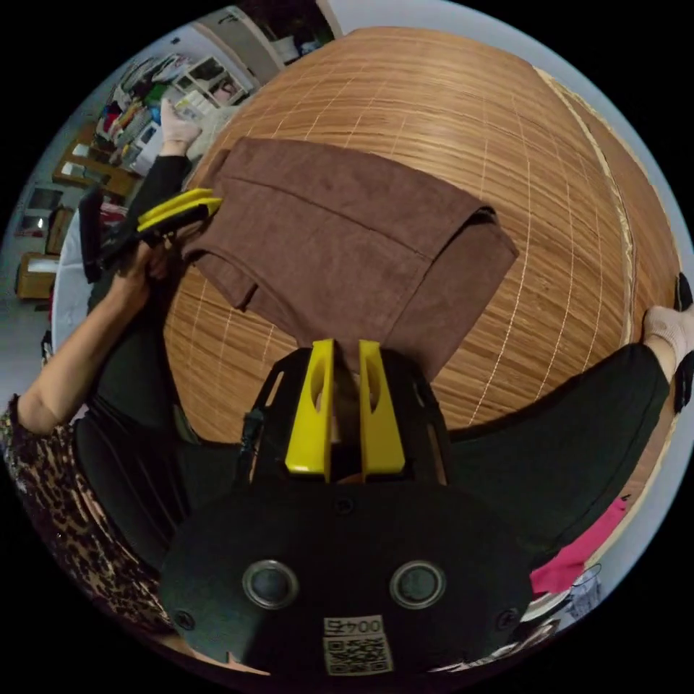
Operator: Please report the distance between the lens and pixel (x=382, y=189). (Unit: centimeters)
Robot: 18.6 cm
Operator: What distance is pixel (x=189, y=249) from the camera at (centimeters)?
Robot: 25.6 cm
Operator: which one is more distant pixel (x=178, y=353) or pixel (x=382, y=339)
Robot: Pixel (x=178, y=353)
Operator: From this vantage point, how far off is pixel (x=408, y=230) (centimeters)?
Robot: 18.5 cm
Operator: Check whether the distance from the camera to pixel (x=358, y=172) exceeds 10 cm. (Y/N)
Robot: Y
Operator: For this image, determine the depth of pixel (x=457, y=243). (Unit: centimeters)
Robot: 18.6 cm
